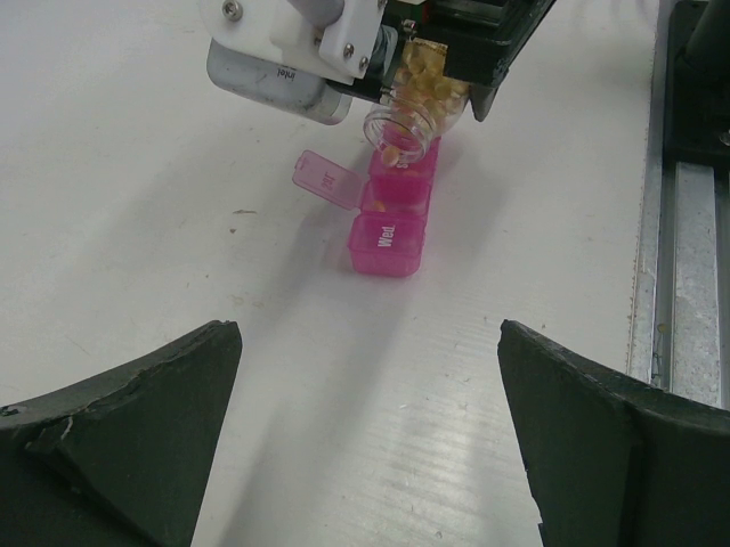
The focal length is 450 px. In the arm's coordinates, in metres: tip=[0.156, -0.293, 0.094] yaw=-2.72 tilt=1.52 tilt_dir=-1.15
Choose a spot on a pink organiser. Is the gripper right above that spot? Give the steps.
Pink organiser: pixel (389, 228)
Going straight down, the gripper lands at: (380, 411)
Gap right in the image ≈ 0.007 m
Gap up in the image ≈ 0.091 m
Image right, in the arm's axes = (cos(yaw), sin(yaw)) = (cos(-2.72), sin(-2.72)) = (-0.912, -0.409)
Image up, in the arm's axes = (-sin(yaw), cos(yaw)) = (0.409, -0.912)
Move = gap right × image right + gap up × image up = 0.007 × (-0.912, -0.409) + 0.091 × (0.409, -0.912) = (0.031, -0.086) m
Target = tip + move = (0.156, -0.293) + (0.031, -0.086) = (0.187, -0.379) m
Distance to move = √(0.031² + (-0.086)²) = 0.091 m
Lined up (within 0.02 m)? 0.091 ≥ 0.02, so no
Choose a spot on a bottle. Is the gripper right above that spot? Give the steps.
Bottle: pixel (424, 103)
Going straight down, the gripper lands at: (380, 411)
Gap right in the image ≈ 0.028 m
Gap up in the image ≈ 0.132 m
Image right, in the arm's axes = (cos(yaw), sin(yaw)) = (cos(-2.72), sin(-2.72)) = (-0.912, -0.409)
Image up, in the arm's axes = (-sin(yaw), cos(yaw)) = (0.409, -0.912)
Move = gap right × image right + gap up × image up = 0.028 × (-0.912, -0.409) + 0.132 × (0.409, -0.912) = (0.028, -0.132) m
Target = tip + move = (0.156, -0.293) + (0.028, -0.132) = (0.184, -0.425) m
Distance to move = √(0.028² + (-0.132)²) = 0.135 m
Lined up (within 0.02 m)? 0.135 ≥ 0.02, so no
